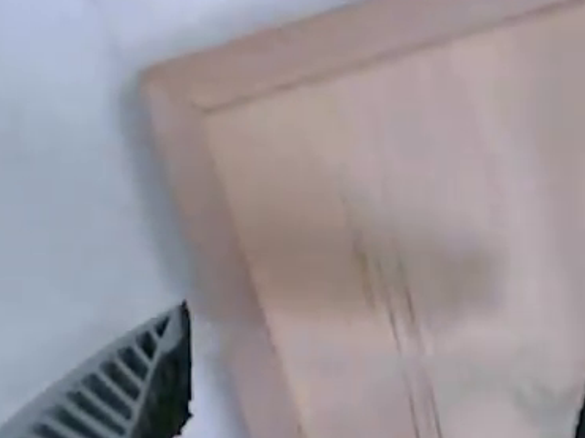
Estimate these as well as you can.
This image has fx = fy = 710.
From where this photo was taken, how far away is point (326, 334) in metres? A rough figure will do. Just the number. 0.14
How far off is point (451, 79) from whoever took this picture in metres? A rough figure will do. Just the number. 0.13
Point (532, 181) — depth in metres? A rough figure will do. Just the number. 0.14
